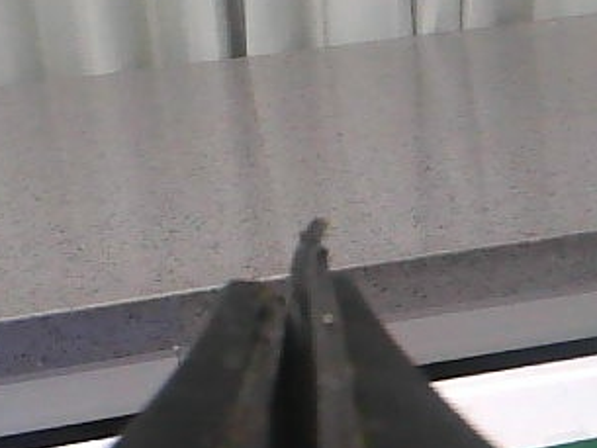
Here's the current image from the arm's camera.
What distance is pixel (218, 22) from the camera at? 1.189m
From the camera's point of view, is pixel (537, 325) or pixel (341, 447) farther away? Pixel (537, 325)
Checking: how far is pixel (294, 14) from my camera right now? 1.215m
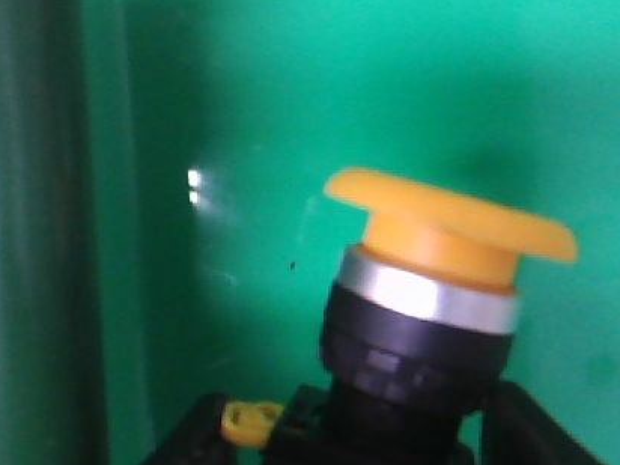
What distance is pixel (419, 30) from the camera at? 0.167m
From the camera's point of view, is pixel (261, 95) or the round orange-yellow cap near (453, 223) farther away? Pixel (261, 95)
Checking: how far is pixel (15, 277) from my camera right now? 0.103m
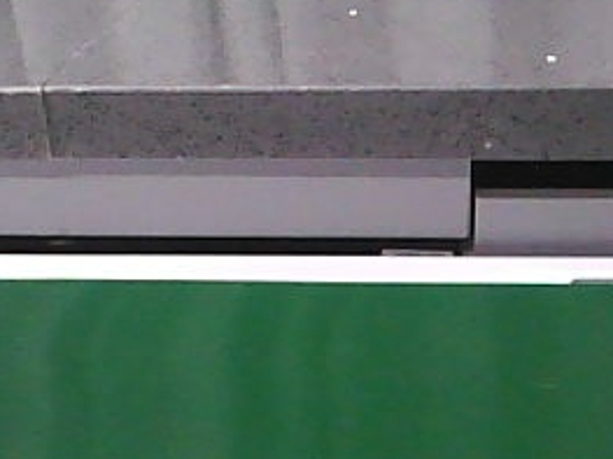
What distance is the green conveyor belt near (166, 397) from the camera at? 0.368m
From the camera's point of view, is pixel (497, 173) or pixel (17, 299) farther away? Pixel (497, 173)
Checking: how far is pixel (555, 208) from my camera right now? 0.610m
